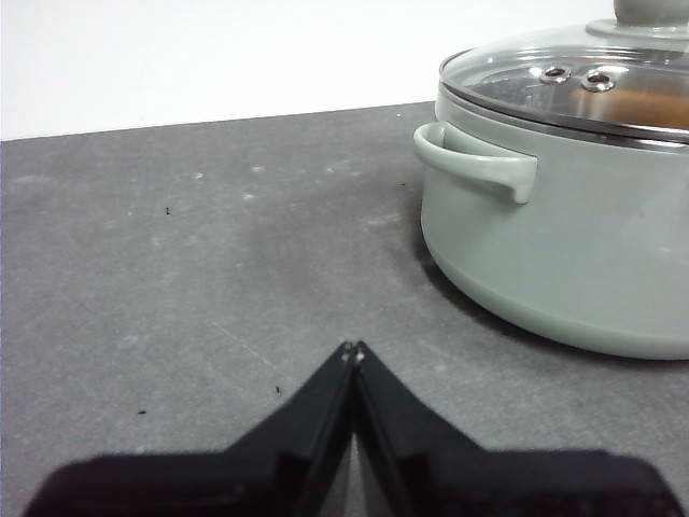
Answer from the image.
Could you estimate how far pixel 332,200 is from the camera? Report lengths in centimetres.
48.0 cm from the camera.
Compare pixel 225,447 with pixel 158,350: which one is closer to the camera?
Pixel 225,447 is nearer the lens.
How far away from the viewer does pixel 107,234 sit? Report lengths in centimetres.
Roughly 42.9 cm.
